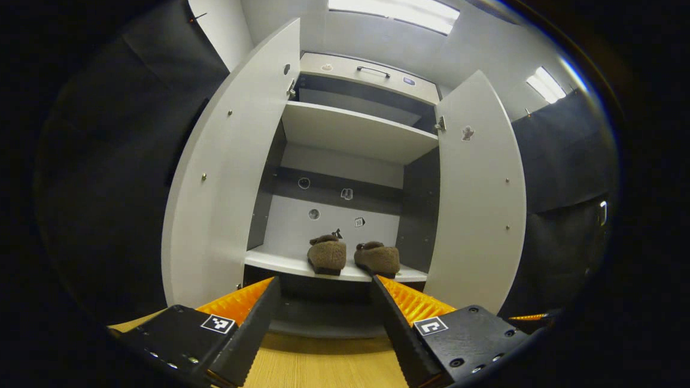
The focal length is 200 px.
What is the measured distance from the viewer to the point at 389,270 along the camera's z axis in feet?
1.184

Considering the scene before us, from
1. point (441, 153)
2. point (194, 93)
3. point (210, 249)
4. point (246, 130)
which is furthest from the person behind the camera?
point (194, 93)

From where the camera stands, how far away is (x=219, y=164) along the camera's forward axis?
0.671 feet

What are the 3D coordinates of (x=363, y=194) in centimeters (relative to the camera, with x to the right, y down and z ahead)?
(6.6, 0.4, 67.7)

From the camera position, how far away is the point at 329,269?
361mm

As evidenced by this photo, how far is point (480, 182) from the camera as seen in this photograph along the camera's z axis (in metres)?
0.335

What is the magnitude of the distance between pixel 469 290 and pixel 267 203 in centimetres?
60.5

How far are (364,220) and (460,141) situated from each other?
1.407 feet

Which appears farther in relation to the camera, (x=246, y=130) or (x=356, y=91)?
(x=356, y=91)

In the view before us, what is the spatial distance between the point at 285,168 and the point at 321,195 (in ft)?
0.550

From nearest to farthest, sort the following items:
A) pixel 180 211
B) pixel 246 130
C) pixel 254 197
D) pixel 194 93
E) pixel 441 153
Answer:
pixel 180 211
pixel 246 130
pixel 254 197
pixel 441 153
pixel 194 93

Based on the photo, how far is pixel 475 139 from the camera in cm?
35.5

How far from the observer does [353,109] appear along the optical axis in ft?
2.095

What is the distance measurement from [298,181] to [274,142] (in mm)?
202

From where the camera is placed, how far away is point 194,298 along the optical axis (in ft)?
0.478

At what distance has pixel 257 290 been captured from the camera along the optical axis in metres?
0.111

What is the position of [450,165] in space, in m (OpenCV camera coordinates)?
(0.280, -0.084, 0.444)

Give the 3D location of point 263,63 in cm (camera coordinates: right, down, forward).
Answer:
(-12.8, -24.1, 22.0)

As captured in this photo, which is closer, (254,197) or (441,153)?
(254,197)

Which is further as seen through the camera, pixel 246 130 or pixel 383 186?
pixel 383 186

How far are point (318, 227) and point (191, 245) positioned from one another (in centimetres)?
49.3

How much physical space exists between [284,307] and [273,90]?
2.117 ft

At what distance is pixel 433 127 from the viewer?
538 mm
